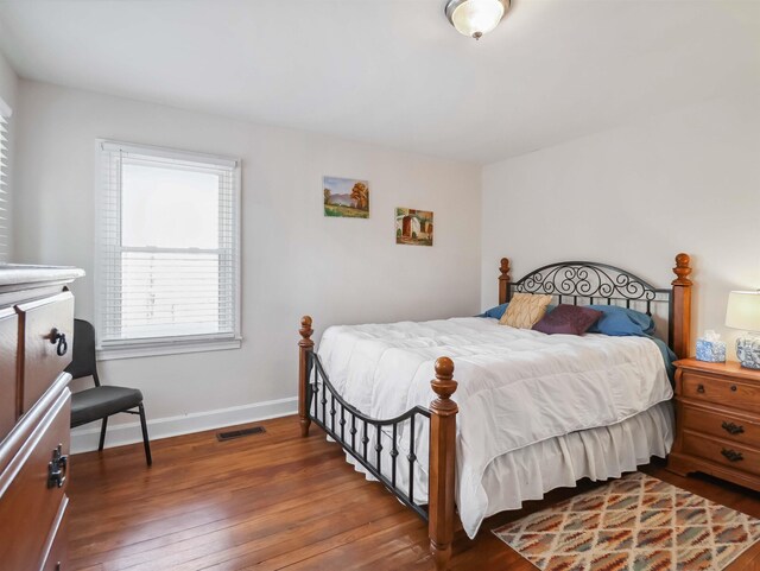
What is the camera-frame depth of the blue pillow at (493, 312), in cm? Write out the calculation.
Opposite edges: (478, 316), (507, 303)
Physical size across the line of sight ≈ 30.7 cm
Size in the image = √((507 − 478)² + (316 − 303)²) = 32 px
Focal length ≈ 400 px
Depth = focal length × physical size / size in the image = 400 × 30.7 / 32 = 383.8 cm
